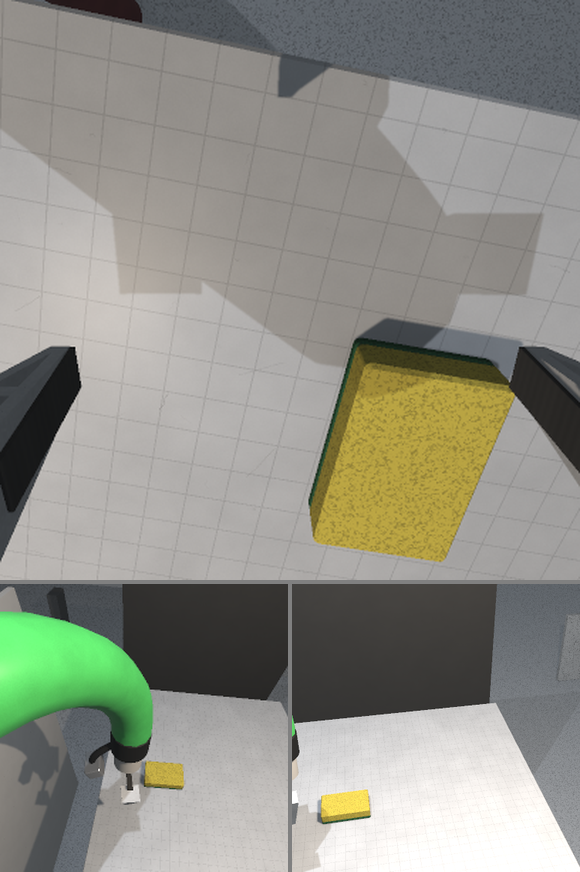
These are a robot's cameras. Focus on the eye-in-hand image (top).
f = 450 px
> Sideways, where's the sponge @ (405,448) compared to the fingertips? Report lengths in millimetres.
Right 66 millimetres
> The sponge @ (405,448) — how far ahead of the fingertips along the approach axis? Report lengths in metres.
~0.085 metres
